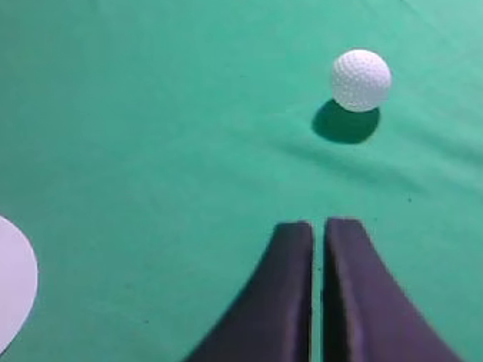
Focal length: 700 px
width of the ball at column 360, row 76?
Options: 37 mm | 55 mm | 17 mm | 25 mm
37 mm
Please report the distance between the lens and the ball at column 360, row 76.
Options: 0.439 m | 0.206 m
0.439 m
